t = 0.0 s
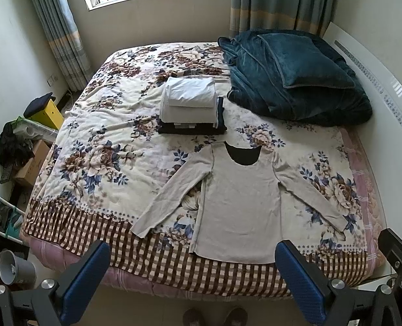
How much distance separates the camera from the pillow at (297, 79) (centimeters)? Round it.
76
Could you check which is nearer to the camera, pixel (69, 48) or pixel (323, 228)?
pixel (323, 228)
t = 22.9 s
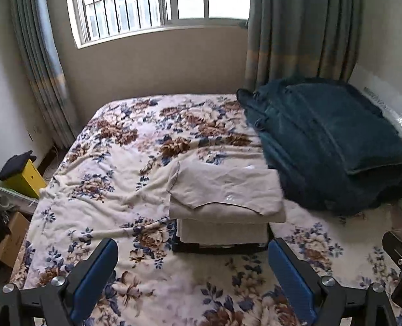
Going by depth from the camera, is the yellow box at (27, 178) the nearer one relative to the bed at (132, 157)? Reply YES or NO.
NO
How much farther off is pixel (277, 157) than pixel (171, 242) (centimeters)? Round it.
20
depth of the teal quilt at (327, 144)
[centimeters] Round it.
62
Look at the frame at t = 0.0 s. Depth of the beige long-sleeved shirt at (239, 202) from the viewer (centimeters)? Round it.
69
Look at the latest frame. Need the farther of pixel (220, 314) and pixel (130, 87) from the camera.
pixel (130, 87)
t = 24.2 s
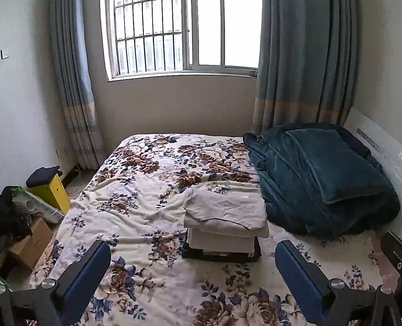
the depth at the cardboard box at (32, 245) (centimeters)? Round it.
83
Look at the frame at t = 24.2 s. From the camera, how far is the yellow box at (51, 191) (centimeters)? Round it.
117
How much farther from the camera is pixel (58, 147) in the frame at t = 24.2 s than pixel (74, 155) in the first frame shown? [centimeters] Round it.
82
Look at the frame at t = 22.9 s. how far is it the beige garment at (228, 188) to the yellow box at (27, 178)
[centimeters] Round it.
133
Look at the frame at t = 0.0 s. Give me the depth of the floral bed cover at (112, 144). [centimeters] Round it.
85
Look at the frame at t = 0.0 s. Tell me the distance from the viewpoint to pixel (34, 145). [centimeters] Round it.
109
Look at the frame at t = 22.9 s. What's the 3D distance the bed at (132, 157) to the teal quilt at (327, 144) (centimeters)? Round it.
77
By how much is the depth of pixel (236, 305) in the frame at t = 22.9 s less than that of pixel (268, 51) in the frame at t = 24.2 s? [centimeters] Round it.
77
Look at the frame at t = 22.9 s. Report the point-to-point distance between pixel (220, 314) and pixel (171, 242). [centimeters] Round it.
24
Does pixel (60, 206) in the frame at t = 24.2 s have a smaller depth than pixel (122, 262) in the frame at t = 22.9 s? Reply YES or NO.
NO
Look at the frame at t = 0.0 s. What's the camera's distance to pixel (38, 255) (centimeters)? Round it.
58
